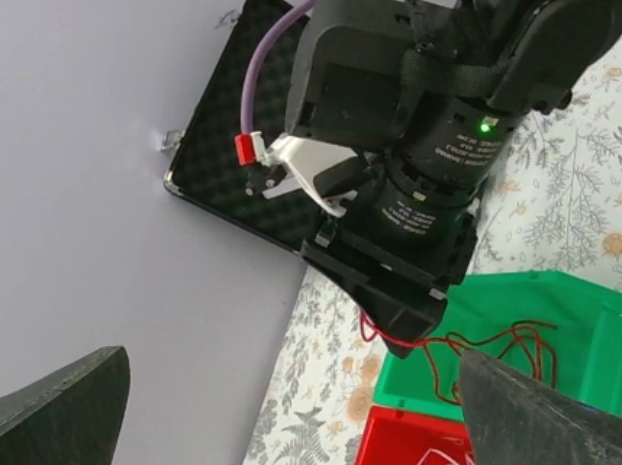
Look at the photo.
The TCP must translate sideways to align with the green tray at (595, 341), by 20.9 centimeters right.
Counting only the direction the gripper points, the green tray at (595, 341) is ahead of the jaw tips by 14.9 centimeters.
